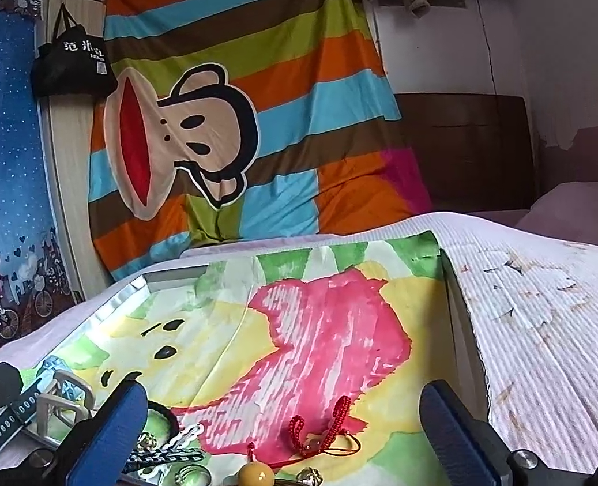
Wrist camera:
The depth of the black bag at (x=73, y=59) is 971 millimeters.
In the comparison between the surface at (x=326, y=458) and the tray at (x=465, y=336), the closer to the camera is the surface at (x=326, y=458).
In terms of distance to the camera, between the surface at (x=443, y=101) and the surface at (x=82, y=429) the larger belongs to the surface at (x=443, y=101).
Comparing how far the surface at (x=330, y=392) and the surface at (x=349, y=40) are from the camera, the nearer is the surface at (x=330, y=392).
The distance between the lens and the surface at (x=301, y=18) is 1373 millimeters.
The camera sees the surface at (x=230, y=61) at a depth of 1424 millimeters.
